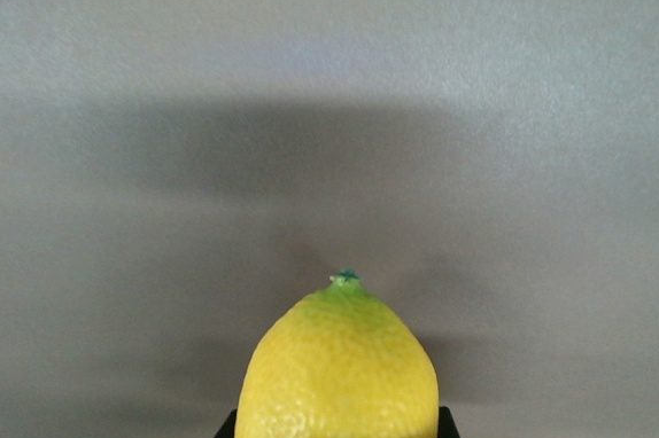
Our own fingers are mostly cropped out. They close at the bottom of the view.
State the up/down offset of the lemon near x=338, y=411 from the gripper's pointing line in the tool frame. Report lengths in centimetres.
Up 2.9 cm.
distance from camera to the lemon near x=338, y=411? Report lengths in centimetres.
Roughly 11.0 cm.
